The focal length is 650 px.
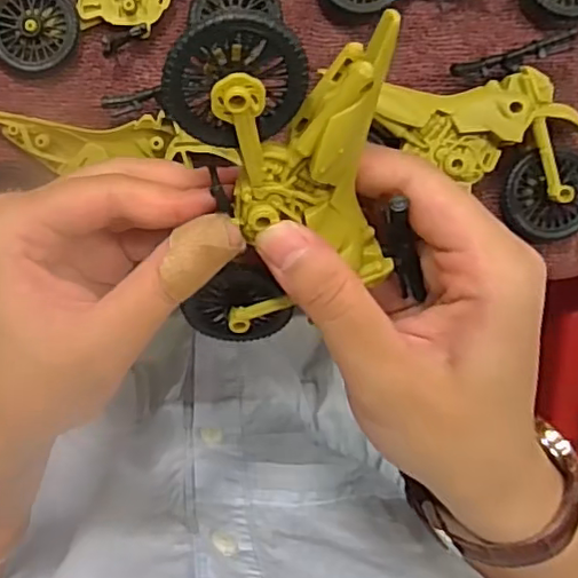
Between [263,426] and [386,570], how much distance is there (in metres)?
0.100

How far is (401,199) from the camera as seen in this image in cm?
19.5

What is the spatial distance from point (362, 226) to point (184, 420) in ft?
0.630

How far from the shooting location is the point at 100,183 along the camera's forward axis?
189mm

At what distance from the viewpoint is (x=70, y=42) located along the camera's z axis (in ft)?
0.804

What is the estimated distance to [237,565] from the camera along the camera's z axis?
27.5 centimetres

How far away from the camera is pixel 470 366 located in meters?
0.198

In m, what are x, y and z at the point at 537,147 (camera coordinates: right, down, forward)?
(0.095, -0.058, 0.279)

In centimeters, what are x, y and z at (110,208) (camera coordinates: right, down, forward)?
(-5.5, -2.5, 19.1)

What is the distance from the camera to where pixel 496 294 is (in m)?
0.194

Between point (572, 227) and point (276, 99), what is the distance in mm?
169

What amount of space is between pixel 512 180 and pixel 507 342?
0.111 meters

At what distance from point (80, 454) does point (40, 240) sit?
0.201 metres

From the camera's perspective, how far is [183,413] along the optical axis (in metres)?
0.359

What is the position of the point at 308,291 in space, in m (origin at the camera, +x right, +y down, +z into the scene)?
(0.004, 0.000, 0.195)

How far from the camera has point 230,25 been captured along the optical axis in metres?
0.157

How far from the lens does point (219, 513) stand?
0.316 meters

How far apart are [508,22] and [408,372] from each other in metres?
0.172
